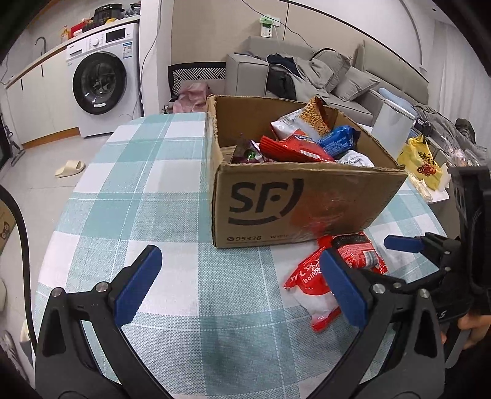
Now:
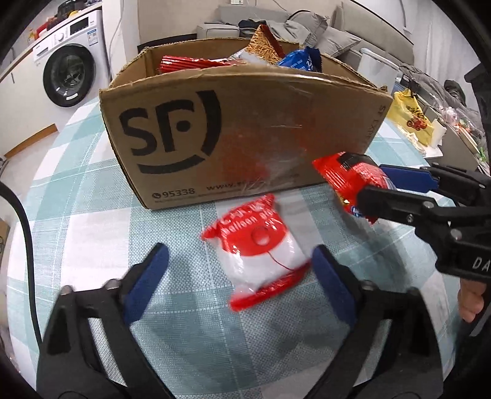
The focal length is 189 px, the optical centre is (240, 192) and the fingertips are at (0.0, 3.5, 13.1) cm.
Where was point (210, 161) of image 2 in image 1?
[281, 220]
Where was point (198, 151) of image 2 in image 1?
[277, 213]
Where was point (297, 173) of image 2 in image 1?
[331, 229]
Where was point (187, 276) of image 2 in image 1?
[250, 302]
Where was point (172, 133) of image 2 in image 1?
[266, 201]
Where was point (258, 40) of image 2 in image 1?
[312, 111]
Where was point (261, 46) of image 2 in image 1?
[314, 116]
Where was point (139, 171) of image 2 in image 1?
[227, 221]
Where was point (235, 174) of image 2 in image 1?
[293, 229]
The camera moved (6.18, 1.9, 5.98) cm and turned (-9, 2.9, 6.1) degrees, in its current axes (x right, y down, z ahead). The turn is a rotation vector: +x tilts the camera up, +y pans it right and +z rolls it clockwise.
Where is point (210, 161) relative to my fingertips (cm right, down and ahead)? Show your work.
Same point in image 1: (281, 220)
Lens distortion: small
Without the rotation = (281, 220) rotated by (9, -2.9, -6.1) degrees = (272, 186)
Parallax in x = 272 - 210 = 62 px
Pixels from centre = 272 - 240 = 32 px
Depth = (focal length * move right - pixels from centre * move ahead) / parallax = (189 * 6.18 - 32 * 5.98) / 62 = (1168.02 - 191.36) / 62 = 976.66 / 62 = 15.8 cm
Right of the camera = (x - centre x) * depth / focal length = (210 - 240) * 15.8 / 189 = -2.5 cm
Down from the camera = (y - centre y) * depth / focal length = (161 - 192) * 15.8 / 189 = -2.6 cm
From the fingertips = (right, down, depth) - fingertips = (-2.5, -2.6, 15.8) - (0.0, 3.5, 13.1) = (-2.5, -6.1, 2.7) cm
Would the fingertips close on that exact spot? no
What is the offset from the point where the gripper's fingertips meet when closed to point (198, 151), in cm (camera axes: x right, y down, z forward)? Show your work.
Same point in image 1: (277, 213)
Lens distortion: small
Without the rotation = (277, 213) rotated by (9, -2.9, -6.1) degrees = (267, 180)
Parallax in x = 267 - 198 = 69 px
Pixels from centre = 267 - 240 = 27 px
Depth = (focal length * move right - pixels from centre * move ahead) / parallax = (189 * 6.18 - 27 * 5.98) / 69 = (1168.02 - 161.46) / 69 = 1006.56 / 69 = 14.6 cm
Right of the camera = (x - centre x) * depth / focal length = (198 - 240) * 14.6 / 189 = -3.2 cm
Down from the camera = (y - centre y) * depth / focal length = (151 - 192) * 14.6 / 189 = -3.2 cm
From the fingertips = (right, down, depth) - fingertips = (-3.2, -3.2, 14.6) - (0.0, 3.5, 13.1) = (-3.2, -6.7, 1.5) cm
Would the fingertips close on that exact spot? no
